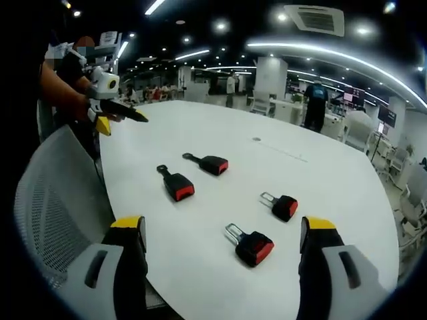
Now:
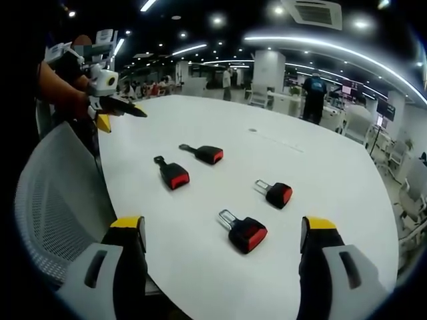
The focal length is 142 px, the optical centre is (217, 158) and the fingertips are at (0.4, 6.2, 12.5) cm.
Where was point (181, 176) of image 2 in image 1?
[185, 188]
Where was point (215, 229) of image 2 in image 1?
[222, 243]
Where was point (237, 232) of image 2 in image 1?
[245, 246]
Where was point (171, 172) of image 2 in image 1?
[175, 183]
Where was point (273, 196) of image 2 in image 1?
[279, 209]
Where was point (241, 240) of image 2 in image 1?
[248, 255]
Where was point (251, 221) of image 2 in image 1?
[258, 235]
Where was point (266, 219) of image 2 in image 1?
[272, 232]
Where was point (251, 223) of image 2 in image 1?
[258, 237]
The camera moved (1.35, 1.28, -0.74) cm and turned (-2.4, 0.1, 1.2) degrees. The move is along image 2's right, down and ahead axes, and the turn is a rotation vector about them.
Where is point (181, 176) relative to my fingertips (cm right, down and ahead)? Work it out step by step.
Match in image 1: (185, 188)
Lens distortion: small
Without the rotation = (185, 188) rotated by (2.4, -0.1, -1.2) degrees = (186, 183)
Shift in y = 183 − 176 = 7 px, too small to triangulate
Estimated depth ≈ 31.0 cm
Right of the camera ≈ -8.3 cm
Down from the camera ≈ 4.1 cm
Offset = (right, down, depth) − fingertips = (-8.3, 4.1, 31.0) − (0.4, 6.2, 12.5) = (-8.7, -2.1, 18.5) cm
Would the fingertips close on that exact spot? no
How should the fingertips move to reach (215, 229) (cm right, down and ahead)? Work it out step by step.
Match in image 1: (222, 243)
Lens distortion: too large to triangulate
Estimated depth ≈ 22.3 cm
Right of the camera ≈ -0.4 cm
Down from the camera ≈ 12.4 cm
Offset = (right, down, depth) − fingertips = (-0.4, 12.4, 22.3) − (0.4, 6.2, 12.5) = (-0.8, 6.2, 9.8) cm
Would the fingertips close on that exact spot? no
